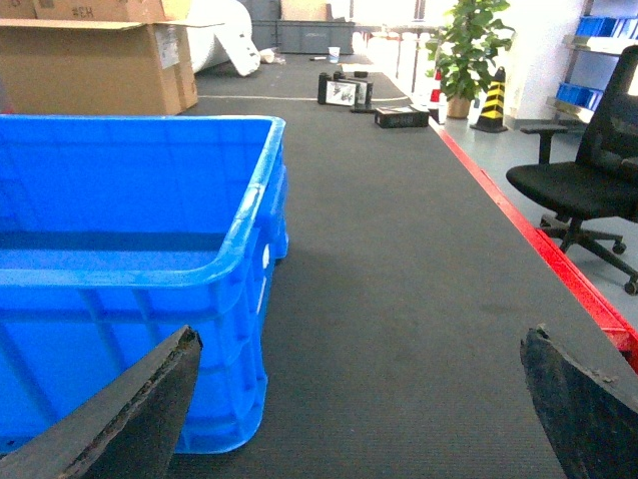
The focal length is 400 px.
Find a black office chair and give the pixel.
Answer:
(599, 169)

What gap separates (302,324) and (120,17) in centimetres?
101.4

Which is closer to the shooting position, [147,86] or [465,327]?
[465,327]

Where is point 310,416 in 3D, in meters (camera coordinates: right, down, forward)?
(-0.007, 0.147, 0.329)

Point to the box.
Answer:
[129, 331]

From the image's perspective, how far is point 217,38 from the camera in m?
1.756

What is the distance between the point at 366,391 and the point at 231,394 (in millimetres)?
131

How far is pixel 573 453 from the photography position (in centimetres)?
8.2

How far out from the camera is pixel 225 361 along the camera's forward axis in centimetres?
25.5

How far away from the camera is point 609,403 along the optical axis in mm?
72

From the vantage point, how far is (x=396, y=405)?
1.108ft

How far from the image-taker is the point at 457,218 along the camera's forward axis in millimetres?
648

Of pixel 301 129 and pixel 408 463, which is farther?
pixel 301 129

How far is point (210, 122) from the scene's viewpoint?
1.545 feet

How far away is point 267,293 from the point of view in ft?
1.441

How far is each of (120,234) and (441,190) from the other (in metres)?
0.546

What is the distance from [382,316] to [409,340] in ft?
0.144

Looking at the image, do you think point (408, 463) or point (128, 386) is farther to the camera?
point (408, 463)

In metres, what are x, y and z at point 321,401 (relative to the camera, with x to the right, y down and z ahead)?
(0.002, 0.140, 0.342)
